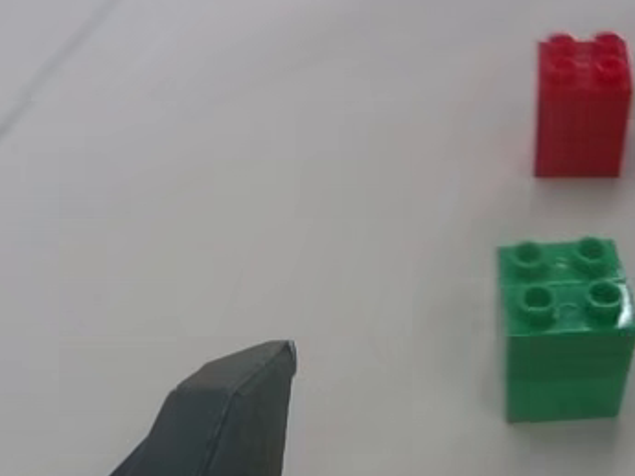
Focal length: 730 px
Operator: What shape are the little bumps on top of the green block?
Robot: They are short, round cylinders.
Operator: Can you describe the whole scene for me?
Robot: Two toy building bricks, one red and one green, sit on a plain, pale surface on the right side of the view. A dark gripper finger reaches in from the bottom left, and the rest of the surface is mostly empty.
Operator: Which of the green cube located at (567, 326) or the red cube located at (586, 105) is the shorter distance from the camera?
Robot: green cube
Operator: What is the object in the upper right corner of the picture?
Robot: It is a red toy building brick with studs on top.
